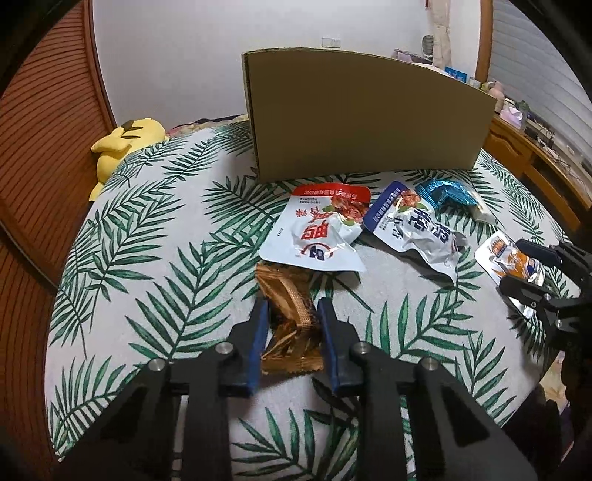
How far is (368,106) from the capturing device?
16.3cm

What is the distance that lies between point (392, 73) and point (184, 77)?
191.4 centimetres

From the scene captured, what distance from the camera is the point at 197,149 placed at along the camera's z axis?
27.5cm

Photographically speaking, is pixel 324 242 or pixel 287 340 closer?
pixel 287 340

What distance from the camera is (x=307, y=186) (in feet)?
0.612

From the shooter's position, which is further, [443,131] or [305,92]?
[443,131]

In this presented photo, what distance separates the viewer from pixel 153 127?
0.747 meters

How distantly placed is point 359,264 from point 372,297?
0.074ft

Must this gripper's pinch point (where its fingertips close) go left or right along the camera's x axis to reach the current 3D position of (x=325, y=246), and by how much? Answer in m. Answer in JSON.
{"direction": "right", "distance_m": 0.019}

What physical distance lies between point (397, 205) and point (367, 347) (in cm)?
12.8

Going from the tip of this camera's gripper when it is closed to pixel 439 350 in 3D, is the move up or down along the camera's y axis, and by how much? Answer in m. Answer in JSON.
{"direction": "down", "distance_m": 0.028}

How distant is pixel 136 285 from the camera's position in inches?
5.43

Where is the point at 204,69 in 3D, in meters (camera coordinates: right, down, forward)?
(-0.711, -1.398, 1.288)

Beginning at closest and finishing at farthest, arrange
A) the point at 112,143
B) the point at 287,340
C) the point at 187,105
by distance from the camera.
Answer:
the point at 287,340 < the point at 112,143 < the point at 187,105

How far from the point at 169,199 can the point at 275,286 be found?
15.5 centimetres

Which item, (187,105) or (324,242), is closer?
(324,242)

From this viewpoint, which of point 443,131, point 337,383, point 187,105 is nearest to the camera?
point 337,383

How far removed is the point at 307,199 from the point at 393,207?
70 mm

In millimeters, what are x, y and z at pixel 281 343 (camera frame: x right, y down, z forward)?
(-7, 49, 107)

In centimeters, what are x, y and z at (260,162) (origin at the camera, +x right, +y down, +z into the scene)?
(-3.0, -7.4, 19.1)

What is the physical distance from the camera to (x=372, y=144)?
0.198 m

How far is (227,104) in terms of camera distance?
5.223ft

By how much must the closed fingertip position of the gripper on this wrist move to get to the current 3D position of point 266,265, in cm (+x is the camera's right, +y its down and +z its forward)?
(-1.7, -2.3, 0.6)

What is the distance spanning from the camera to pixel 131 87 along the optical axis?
1.145 metres

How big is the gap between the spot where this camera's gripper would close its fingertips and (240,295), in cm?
3.4

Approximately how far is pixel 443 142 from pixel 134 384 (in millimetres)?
324

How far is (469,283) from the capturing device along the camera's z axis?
13.4 cm
